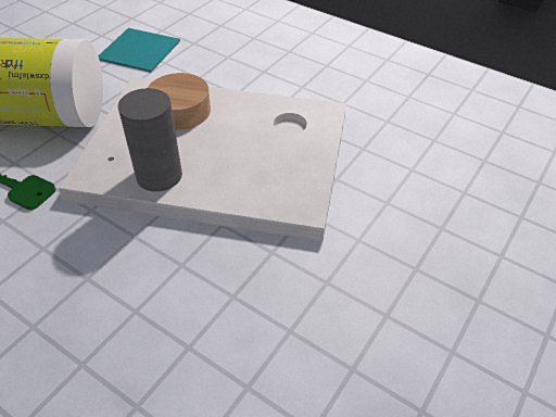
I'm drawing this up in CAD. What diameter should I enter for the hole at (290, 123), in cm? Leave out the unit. 2.6
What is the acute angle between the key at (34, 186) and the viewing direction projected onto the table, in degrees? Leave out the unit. 62
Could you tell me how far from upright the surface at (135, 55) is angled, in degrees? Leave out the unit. 90
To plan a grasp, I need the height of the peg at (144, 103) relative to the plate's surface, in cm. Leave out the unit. 6.0
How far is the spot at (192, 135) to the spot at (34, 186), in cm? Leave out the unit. 11.6
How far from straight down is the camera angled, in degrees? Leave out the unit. 42
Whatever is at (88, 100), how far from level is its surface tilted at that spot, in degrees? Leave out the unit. 90
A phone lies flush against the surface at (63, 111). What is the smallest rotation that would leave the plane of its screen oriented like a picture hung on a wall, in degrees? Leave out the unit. 3
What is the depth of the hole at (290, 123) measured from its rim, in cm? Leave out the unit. 0.7
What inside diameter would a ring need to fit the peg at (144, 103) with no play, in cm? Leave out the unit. 3.1
